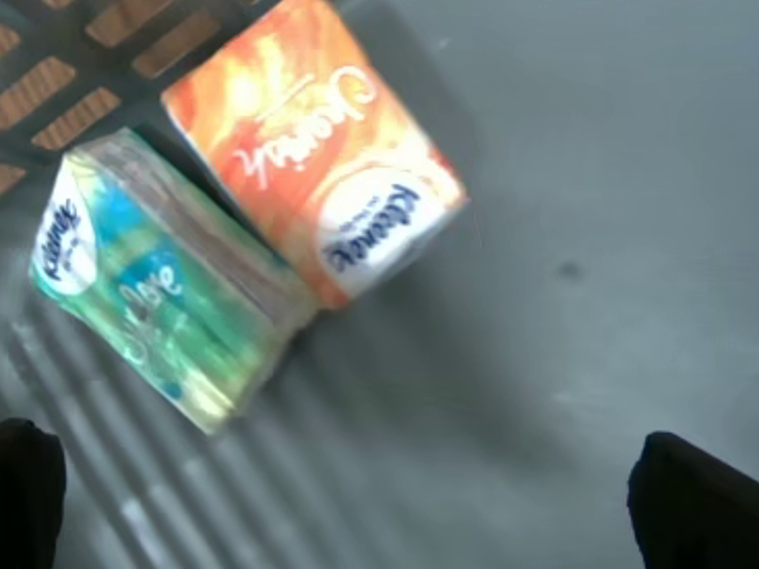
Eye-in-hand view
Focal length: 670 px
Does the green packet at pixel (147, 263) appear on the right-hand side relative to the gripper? No.
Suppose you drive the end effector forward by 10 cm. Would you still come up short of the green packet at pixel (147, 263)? No.
